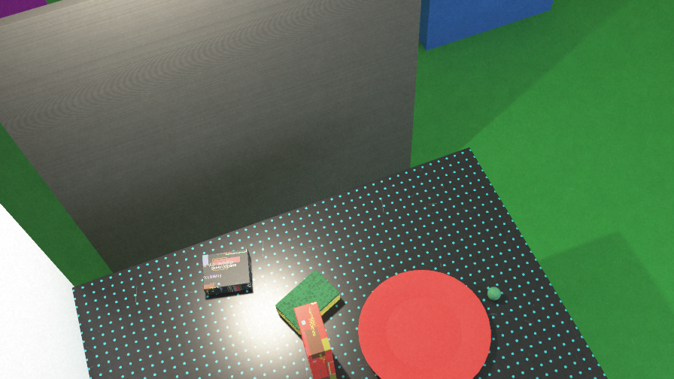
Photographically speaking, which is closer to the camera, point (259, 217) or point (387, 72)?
point (387, 72)

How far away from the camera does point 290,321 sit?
4.347 feet

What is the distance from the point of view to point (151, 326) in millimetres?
1365

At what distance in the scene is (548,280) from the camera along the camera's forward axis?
137.3 cm

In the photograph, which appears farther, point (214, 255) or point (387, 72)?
point (387, 72)

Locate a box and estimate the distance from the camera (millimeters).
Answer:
(226, 272), 1385 millimeters

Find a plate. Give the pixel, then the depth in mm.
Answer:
[424,328], 1331 mm

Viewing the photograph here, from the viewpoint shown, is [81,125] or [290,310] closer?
[290,310]

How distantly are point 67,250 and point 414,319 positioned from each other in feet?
4.335

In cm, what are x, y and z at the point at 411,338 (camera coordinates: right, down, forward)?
(13.8, 27.7, 132.2)

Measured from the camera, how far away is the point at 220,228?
2008mm

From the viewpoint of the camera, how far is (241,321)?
53.58 inches

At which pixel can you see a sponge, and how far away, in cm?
(307, 295), 135.1 cm

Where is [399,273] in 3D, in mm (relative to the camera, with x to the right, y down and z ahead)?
(122, 165, 1397)

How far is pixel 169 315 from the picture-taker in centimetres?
137.5

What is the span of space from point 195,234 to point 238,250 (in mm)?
612

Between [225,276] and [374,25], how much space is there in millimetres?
637

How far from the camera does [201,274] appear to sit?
1418mm

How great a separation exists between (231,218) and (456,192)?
742 mm

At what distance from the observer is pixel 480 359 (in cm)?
128.3
